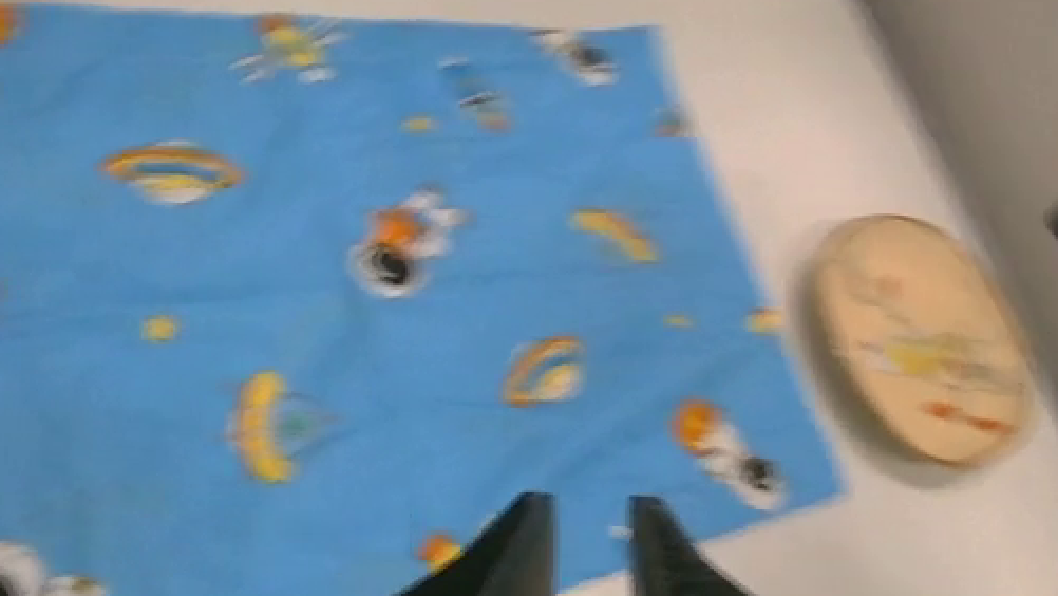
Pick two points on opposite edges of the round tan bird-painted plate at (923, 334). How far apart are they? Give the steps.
Real span ≈ 20.0 cm
Edge pixels: (852, 223), (1000, 452)
Apparent span = √((1000 − 852)² + (452 − 223)²) = 273 px
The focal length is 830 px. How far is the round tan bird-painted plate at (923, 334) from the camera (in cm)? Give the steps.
Depth = focal length × real span / apparent span = 830 × 20.0 / 273 = 60.8 cm
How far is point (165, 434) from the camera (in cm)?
36.5
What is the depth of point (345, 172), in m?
0.45
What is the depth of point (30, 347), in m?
0.35
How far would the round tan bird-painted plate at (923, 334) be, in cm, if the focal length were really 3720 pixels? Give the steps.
Depth = focal length × real span / apparent span = 3720 × 20.0 / 273 = 272.5 cm
